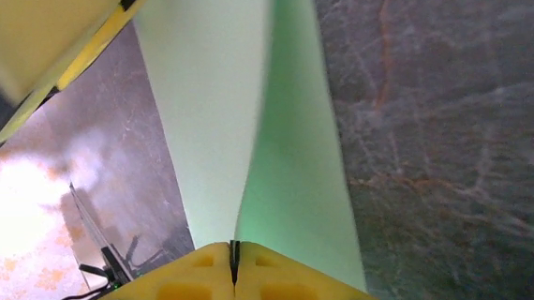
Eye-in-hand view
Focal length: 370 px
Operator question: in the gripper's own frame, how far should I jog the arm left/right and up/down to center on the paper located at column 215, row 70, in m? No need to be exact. The gripper should go 0.01 meters to the left and 0.04 meters up.
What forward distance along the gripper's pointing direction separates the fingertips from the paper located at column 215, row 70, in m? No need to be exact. About 0.04 meters, forward only.
